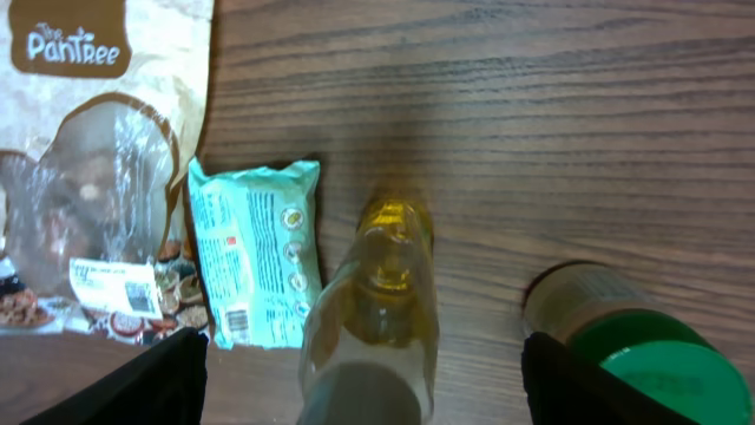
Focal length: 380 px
Prompt: If you index the photo as a matrix with rows counted from the top, does the bottle at (371,332) sit in a later row than the snack pouch at (253,206)?
Response: yes

Prompt: For a viewer looking at a mirror reflection of this photo, which item sits on the right-hand side, the bottle at (371,332) or the snack pouch at (253,206)?
Response: the snack pouch

Prompt: If you read the image row by row starting at the bottom edge, which of the bottle at (371,332) or the snack pouch at (253,206) comes up first?
Response: the bottle

Prompt: Which statement about distance from the camera is true: the snack pouch at (253,206) is nearer or the bottle at (371,332) is nearer?
Response: the bottle is nearer

Prompt: If a sonar at the camera pinged, whose echo would come back first, the bottle at (371,332) or the snack pouch at (253,206)?
Response: the bottle

